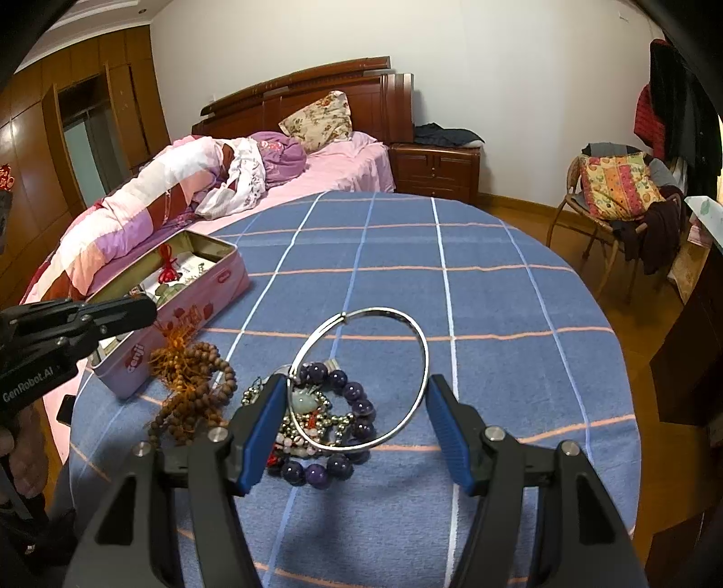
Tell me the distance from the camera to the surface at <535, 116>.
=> That's 1.161 m.
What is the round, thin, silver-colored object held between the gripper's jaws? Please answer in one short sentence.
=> It is a metal bangle.
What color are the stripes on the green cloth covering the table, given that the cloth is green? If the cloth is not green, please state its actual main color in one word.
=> Blue
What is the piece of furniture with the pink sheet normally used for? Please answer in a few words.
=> Sleeping and resting
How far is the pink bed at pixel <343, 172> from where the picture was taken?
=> Approximately 1.110 m.
